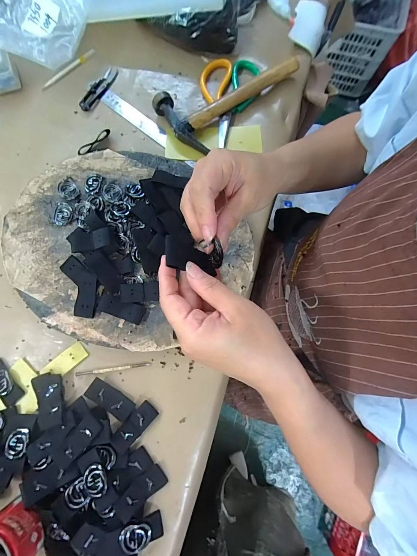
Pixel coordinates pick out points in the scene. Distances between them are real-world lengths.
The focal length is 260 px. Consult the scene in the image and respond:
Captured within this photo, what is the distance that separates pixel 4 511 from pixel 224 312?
0.337 m

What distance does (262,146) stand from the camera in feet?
1.422

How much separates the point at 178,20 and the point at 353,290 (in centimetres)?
51.9

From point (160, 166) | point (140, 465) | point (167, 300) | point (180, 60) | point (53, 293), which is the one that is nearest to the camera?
point (167, 300)

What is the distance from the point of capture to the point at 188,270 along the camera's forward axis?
0.212 meters

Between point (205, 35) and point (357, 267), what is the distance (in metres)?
0.473

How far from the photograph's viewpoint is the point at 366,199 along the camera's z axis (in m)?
0.247

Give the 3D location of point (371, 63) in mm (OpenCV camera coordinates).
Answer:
(752, -990, 1197)

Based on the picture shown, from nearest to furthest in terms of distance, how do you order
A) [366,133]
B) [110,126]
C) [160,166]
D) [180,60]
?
1. [366,133]
2. [160,166]
3. [110,126]
4. [180,60]

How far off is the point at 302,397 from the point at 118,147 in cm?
44.9

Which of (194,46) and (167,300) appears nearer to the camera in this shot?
(167,300)

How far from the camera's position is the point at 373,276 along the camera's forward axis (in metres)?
0.222

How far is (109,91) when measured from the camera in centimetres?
45.7

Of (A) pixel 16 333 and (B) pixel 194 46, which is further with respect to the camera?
(B) pixel 194 46

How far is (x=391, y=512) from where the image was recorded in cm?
20.8

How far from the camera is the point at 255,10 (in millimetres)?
497

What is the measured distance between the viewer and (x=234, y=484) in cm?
77.7

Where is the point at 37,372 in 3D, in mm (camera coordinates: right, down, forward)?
(-229, 127, 347)

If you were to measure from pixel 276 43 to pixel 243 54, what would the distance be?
2.49 inches

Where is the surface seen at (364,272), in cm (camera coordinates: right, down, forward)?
(13.9, -0.5, 23.1)

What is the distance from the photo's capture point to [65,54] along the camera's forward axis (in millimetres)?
428

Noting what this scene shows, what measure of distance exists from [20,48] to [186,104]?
27.7 centimetres

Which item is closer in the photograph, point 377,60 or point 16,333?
point 16,333
